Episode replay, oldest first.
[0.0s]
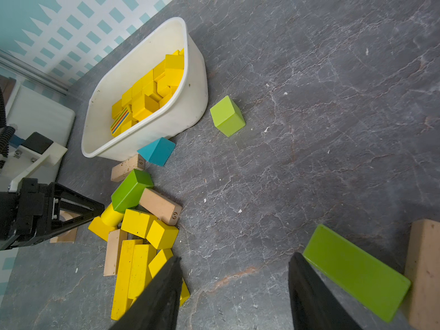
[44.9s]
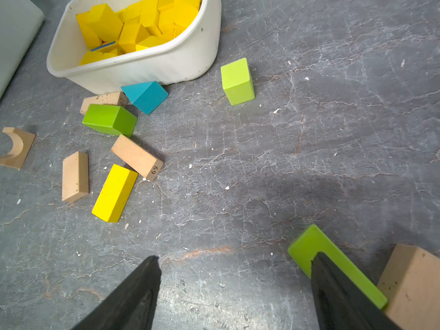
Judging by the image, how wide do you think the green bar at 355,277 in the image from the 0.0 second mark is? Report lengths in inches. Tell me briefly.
About 1.1 in.
